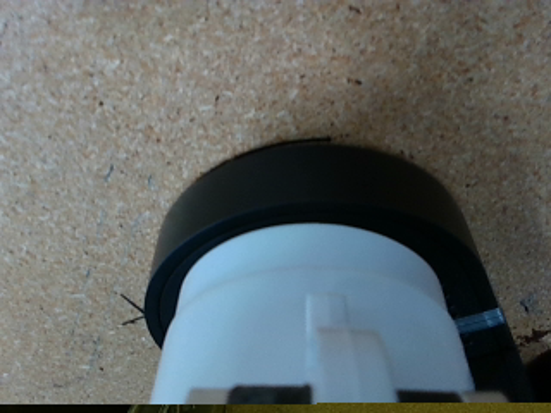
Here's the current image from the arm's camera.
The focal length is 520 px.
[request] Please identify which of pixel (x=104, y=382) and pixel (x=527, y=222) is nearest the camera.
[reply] pixel (x=527, y=222)
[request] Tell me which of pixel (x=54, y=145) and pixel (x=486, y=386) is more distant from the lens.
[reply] pixel (x=486, y=386)
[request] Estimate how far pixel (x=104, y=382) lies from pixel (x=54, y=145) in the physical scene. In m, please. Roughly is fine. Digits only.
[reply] 0.15
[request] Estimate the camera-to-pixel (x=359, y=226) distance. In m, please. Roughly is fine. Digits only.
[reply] 0.15
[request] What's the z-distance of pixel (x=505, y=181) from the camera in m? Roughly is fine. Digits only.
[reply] 0.18
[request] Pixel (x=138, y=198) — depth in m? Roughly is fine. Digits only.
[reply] 0.19
